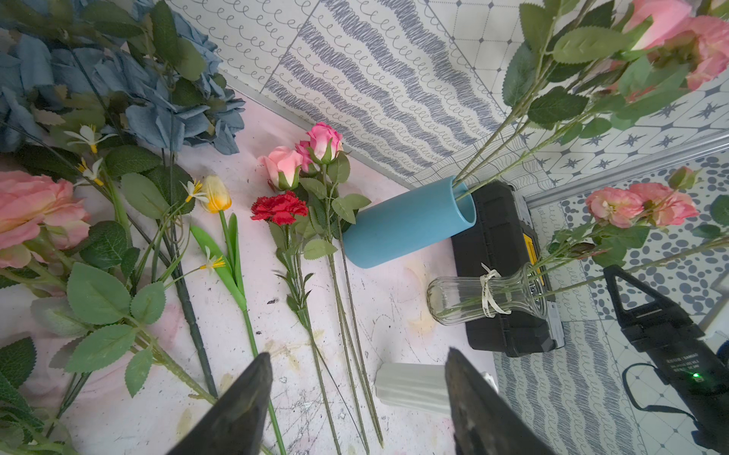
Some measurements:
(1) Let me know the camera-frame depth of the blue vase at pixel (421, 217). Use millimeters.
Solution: 353 mm.
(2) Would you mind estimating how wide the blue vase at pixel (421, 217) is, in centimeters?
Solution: 8.2 cm.
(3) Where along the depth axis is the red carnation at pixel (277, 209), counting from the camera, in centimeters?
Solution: 32.6 cm.
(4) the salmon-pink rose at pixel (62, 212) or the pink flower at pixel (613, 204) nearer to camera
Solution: The salmon-pink rose.
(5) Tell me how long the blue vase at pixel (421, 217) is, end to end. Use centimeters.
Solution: 21.4 cm.
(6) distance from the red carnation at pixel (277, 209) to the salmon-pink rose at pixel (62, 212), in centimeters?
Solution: 18.0 cm.
